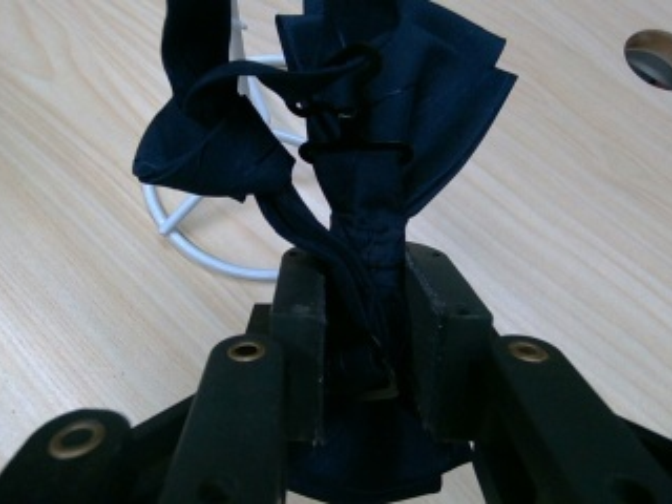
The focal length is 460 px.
(1) camera to the dark navy cloth at (381, 95) distance pls
Give it in cm.
Solution: 8.9
(2) camera to the point at (112, 244) distance pls
Give it in cm.
Solution: 22.3
(3) camera to the point at (173, 318) distance pls
Give it in cm.
Solution: 21.3
(4) camera to the point at (295, 305) distance pls
Give it in cm.
Solution: 7.7
(5) camera to the point at (99, 85) distance pls
Give it in cm.
Solution: 25.7
